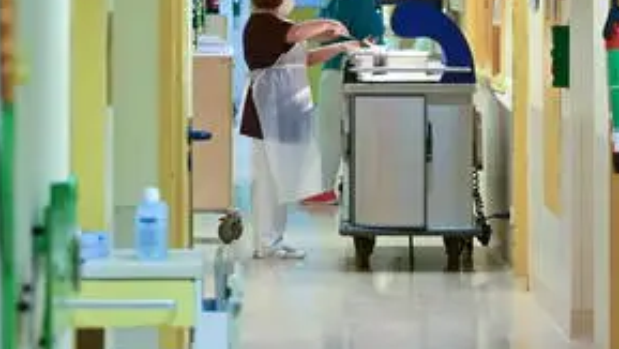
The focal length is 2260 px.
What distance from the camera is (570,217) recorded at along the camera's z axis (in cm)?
1083

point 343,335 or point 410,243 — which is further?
point 410,243

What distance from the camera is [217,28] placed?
21361mm

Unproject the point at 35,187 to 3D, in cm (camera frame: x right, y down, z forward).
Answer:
(-53, 2, 437)

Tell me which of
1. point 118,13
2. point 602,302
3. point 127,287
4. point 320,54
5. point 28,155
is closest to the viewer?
point 28,155

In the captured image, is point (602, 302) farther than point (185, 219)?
Yes

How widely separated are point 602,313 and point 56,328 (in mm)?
5619

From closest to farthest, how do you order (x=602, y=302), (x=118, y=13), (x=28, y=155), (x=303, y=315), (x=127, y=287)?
(x=28, y=155) → (x=127, y=287) → (x=118, y=13) → (x=602, y=302) → (x=303, y=315)

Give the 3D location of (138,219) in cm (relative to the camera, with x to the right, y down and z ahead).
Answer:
(-45, 12, 588)

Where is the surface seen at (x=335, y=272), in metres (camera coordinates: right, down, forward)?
(0.15, 0.59, 13.54)

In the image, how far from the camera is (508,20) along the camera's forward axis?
13484mm

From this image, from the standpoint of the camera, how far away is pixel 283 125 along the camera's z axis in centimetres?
1377

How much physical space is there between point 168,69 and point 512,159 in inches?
260

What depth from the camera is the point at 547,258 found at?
1181 cm

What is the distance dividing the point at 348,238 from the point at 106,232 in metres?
8.92

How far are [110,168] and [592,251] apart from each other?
432cm

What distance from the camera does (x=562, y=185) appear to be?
11162mm

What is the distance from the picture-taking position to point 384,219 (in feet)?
44.2

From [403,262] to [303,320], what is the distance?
2.60 m

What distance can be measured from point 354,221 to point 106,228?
22.6 ft

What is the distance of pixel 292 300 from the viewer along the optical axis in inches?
486

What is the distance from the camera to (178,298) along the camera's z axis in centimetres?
557

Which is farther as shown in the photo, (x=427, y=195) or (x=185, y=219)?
(x=427, y=195)
